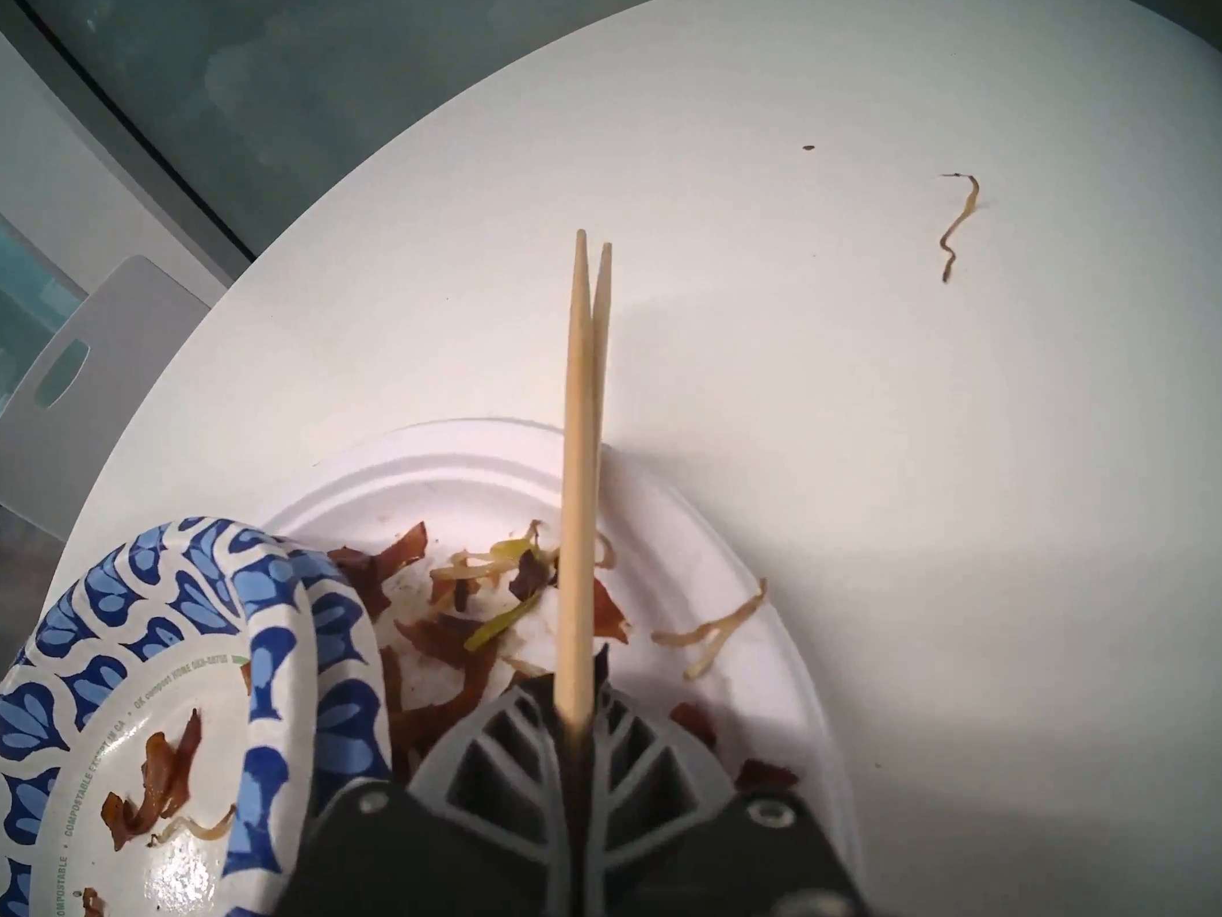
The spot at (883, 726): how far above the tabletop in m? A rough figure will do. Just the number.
0.00
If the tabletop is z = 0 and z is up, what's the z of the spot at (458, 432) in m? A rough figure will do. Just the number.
0.03
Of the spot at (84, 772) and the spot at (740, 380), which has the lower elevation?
spot at (740, 380)
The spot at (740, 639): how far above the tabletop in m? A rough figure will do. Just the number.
0.03
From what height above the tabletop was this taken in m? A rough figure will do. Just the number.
0.14
